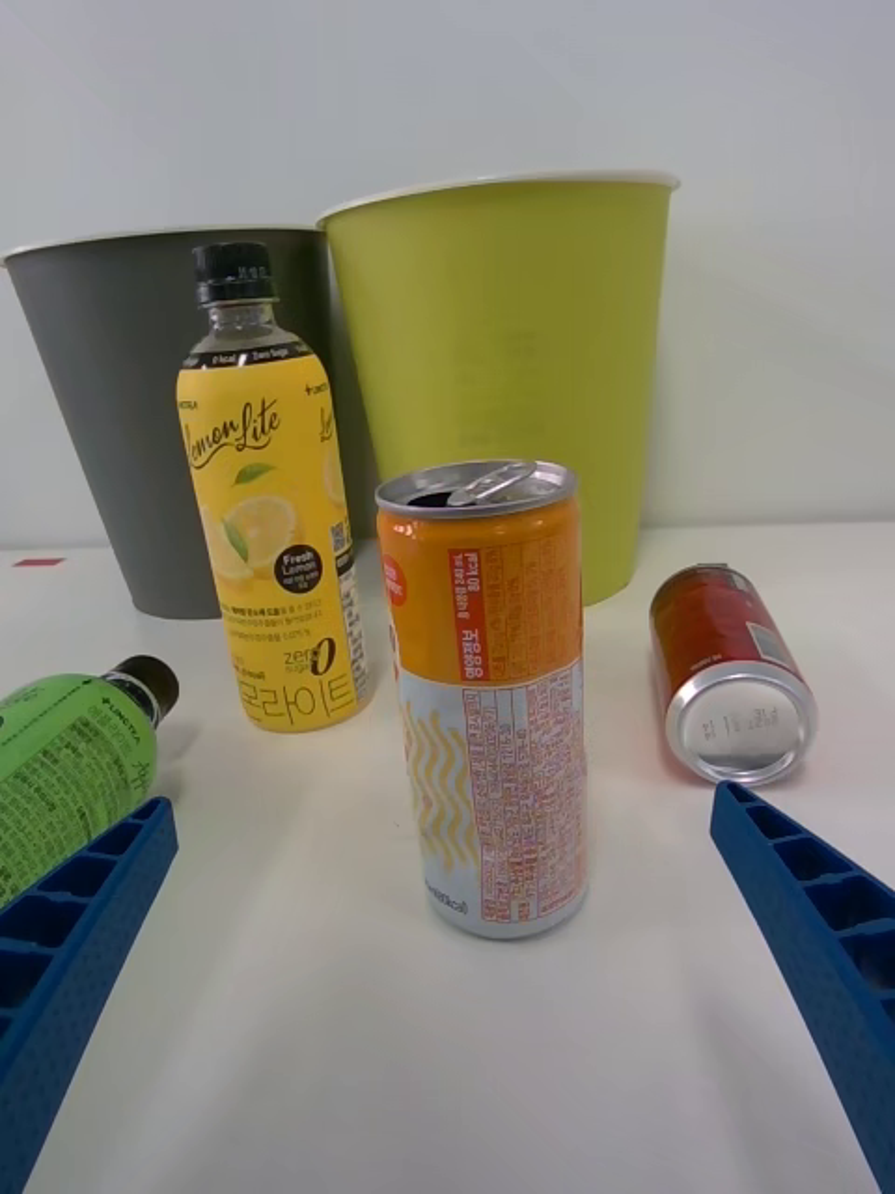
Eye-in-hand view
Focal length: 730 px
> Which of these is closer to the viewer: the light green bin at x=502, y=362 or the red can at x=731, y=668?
the red can
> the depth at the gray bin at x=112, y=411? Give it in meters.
roughly 0.418 meters
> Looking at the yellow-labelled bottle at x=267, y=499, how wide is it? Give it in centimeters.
roughly 6.1 centimeters
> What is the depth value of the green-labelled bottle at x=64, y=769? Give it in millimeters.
roughly 236 millimeters
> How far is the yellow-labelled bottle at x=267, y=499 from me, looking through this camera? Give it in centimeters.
roughly 29.5 centimeters
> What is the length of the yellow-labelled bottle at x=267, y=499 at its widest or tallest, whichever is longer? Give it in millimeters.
roughly 205 millimeters
